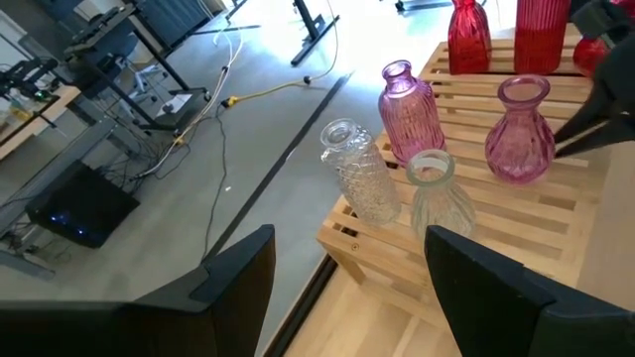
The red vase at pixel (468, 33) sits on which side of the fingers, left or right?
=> right
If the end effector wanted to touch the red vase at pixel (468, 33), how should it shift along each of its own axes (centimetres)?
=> right: 18.8; up: 9.7; forward: 37.5
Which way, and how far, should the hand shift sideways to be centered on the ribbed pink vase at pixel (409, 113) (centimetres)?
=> right: 8.3
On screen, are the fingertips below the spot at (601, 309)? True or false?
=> False.
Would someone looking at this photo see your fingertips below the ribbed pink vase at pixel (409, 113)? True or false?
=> True.
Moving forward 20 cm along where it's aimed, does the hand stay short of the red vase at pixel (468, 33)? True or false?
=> True.
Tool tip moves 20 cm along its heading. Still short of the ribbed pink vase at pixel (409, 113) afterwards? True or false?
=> True.
